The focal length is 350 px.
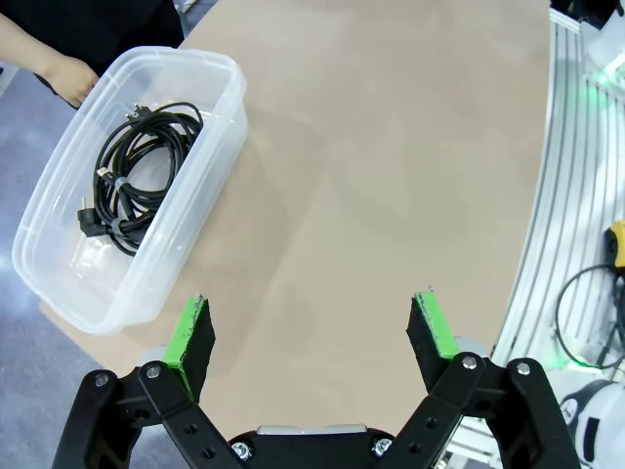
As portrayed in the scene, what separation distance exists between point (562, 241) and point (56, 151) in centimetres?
78.2

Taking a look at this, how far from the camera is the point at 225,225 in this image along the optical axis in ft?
1.403

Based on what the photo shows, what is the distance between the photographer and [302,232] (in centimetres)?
41.4

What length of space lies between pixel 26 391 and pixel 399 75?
82.86 inches

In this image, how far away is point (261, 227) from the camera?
421 millimetres

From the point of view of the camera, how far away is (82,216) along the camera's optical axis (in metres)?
0.402

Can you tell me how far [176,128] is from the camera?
0.456 metres

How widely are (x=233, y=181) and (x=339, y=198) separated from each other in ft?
0.449

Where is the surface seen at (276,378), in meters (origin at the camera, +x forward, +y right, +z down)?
(0.375, -0.039, 0.155)

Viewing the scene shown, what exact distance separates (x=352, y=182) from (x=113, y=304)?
0.298 m

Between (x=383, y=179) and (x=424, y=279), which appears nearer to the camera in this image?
(x=424, y=279)

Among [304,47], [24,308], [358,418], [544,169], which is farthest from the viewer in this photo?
[24,308]

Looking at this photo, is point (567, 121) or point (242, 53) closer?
point (242, 53)

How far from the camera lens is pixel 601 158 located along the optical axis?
533mm

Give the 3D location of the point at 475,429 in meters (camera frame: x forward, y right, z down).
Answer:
(0.458, 0.255, 0.296)

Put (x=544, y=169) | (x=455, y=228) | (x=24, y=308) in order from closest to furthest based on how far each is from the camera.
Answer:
1. (x=455, y=228)
2. (x=544, y=169)
3. (x=24, y=308)

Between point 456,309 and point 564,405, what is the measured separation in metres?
0.222

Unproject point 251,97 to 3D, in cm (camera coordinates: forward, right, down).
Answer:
(47.3, -8.7, -20.4)

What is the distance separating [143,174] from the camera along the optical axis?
0.444 m

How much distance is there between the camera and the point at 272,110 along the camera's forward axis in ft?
1.517

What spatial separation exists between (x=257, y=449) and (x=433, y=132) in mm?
436

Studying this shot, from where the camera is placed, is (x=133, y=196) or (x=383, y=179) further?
(x=383, y=179)

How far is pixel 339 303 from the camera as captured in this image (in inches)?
15.30
